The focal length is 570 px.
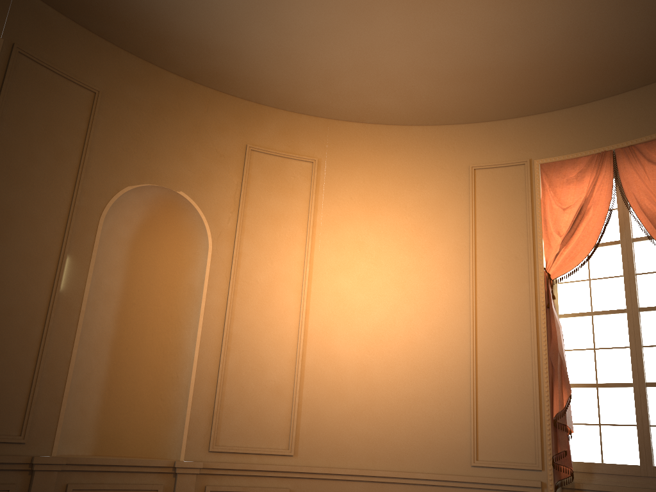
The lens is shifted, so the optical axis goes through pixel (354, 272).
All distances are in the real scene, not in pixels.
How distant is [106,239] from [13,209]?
86cm

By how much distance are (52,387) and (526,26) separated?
4.47 metres

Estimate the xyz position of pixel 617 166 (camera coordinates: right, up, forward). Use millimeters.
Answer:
(2325, 935, 5010)

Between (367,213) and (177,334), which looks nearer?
(177,334)

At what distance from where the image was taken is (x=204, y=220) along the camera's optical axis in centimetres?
509

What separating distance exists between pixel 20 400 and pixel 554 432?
4.00 meters

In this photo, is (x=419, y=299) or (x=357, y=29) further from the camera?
(x=419, y=299)

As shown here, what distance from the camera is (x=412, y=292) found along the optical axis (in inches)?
210

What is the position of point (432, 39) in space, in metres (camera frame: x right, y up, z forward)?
(0.63, 1.89, 4.61)

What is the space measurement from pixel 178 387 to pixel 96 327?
0.84m

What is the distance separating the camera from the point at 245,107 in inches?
219

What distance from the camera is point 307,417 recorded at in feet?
16.2

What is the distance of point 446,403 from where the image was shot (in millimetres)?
4988

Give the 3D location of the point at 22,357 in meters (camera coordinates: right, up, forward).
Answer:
(-2.32, -0.60, 3.98)

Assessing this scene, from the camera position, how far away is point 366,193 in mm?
5632

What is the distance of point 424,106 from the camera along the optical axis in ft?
18.1

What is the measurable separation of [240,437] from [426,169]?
10.1 ft

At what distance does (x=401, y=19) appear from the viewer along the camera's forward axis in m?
4.42

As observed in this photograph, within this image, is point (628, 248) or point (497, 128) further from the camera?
point (497, 128)

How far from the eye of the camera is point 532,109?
17.9 feet

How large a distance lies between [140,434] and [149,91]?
9.80ft

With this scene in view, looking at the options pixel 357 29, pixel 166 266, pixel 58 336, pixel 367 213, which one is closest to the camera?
pixel 58 336

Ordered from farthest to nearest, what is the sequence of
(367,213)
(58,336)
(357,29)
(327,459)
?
(367,213), (327,459), (357,29), (58,336)
